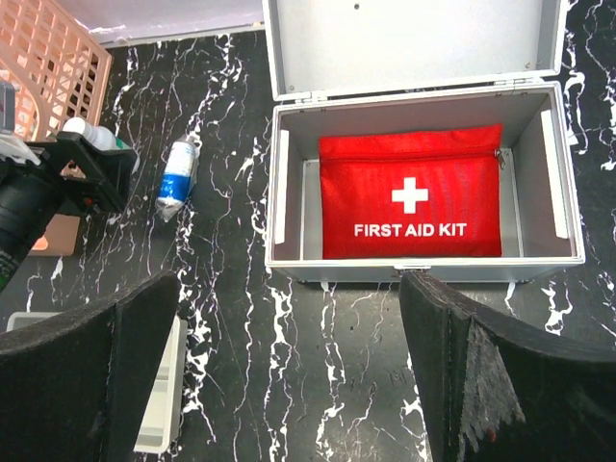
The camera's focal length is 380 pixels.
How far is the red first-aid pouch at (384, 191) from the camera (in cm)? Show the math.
Physical size ≈ 18.2 cm
Edges: (322, 193), (499, 190)
Size in pixels = √((499 − 322)² + (193 − 190)²) = 177 px
Distance from the camera = focal length × physical size / size in pixels = 380 × 18.2 / 177 = 39.1 cm
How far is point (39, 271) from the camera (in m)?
0.519
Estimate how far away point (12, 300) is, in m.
0.515
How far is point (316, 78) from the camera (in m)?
0.384
